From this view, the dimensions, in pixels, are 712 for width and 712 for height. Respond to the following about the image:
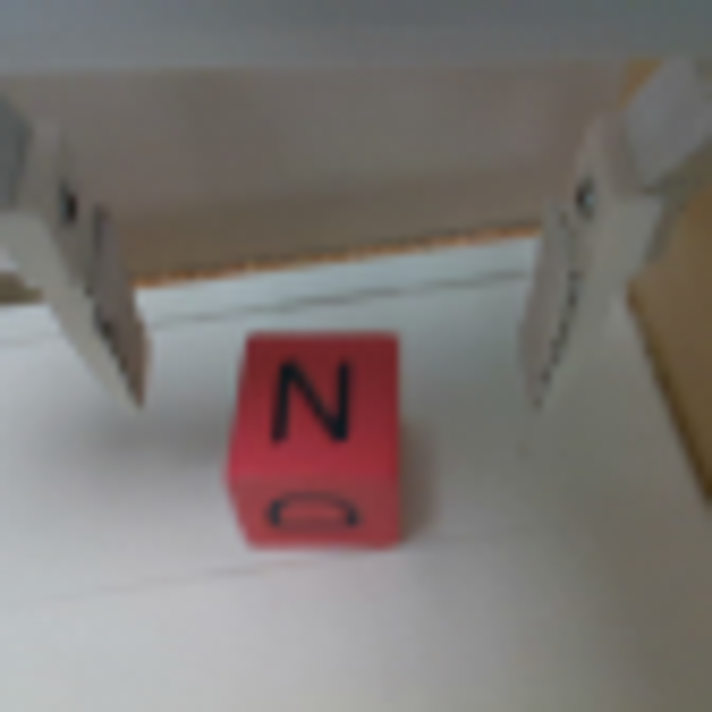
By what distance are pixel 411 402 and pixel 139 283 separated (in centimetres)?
19.8

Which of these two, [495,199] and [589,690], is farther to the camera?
[495,199]

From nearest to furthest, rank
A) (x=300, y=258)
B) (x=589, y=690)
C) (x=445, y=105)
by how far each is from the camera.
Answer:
(x=589, y=690) < (x=445, y=105) < (x=300, y=258)

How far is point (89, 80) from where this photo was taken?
0.298 metres

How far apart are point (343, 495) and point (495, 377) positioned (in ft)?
0.220

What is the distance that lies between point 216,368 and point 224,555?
50 millimetres

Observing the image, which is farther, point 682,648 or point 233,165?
point 233,165

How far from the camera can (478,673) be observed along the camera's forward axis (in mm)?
189

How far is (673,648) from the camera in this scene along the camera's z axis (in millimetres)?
190

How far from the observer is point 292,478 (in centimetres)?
17.4

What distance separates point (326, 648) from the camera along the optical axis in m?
0.192

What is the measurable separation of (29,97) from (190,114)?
0.053m

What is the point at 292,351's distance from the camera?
0.190 meters

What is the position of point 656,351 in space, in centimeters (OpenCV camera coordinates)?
(7.3, -0.1, 22.3)

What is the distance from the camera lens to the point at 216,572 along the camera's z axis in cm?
20.2

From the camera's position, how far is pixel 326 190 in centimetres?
35.7

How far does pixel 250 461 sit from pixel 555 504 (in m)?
0.077

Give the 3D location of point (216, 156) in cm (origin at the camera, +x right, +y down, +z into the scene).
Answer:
(-5.5, -7.5, 33.3)

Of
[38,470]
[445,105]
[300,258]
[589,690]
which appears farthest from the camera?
[300,258]

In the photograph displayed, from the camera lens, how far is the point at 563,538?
0.674 ft

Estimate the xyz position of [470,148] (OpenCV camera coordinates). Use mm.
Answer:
(42, -83, 352)

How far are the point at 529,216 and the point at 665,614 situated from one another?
0.232m
